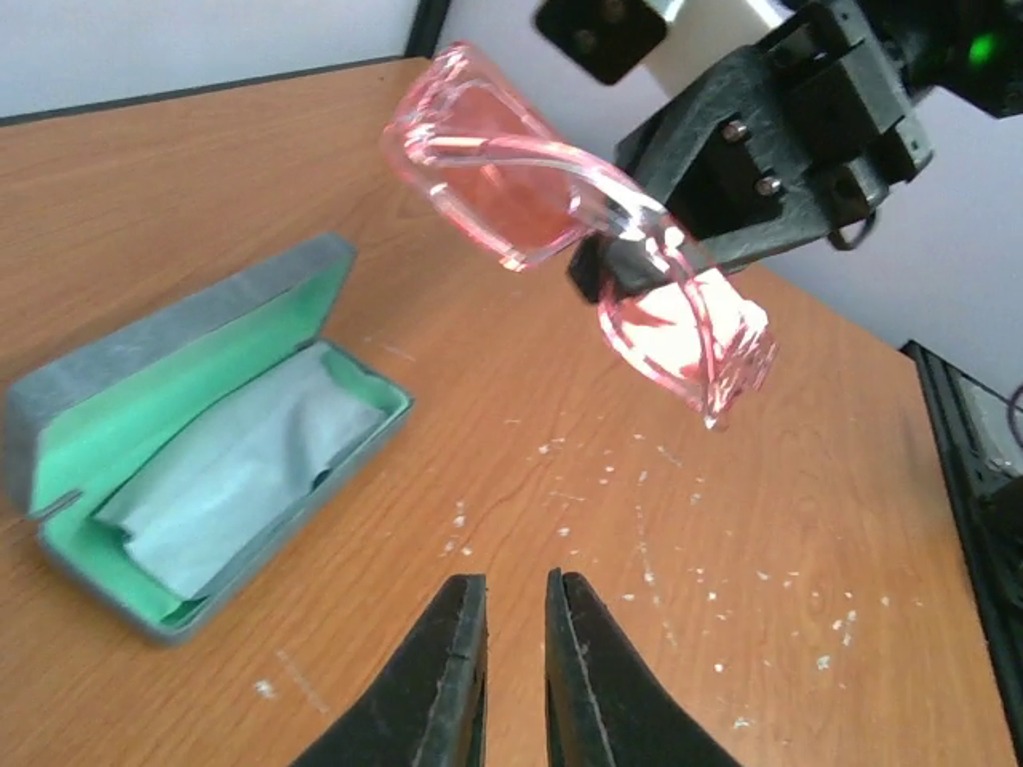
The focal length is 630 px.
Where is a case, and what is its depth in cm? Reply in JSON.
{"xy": [93, 414], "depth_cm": 19.8}
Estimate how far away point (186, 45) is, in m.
0.51
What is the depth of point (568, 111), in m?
0.79
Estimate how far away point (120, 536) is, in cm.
23.1
